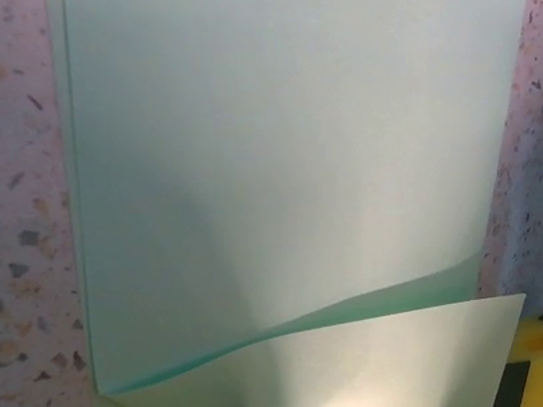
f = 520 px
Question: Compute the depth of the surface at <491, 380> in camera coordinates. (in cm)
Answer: About 12.8 cm.

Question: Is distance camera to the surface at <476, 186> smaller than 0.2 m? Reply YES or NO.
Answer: YES

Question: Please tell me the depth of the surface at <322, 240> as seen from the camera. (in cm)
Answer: Looks like 9.5 cm.

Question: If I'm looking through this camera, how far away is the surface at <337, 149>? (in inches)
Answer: 3.6 in, roughly.

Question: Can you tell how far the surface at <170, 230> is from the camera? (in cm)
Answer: Roughly 7.4 cm.

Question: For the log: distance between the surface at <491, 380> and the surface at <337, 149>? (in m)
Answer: About 0.078 m.

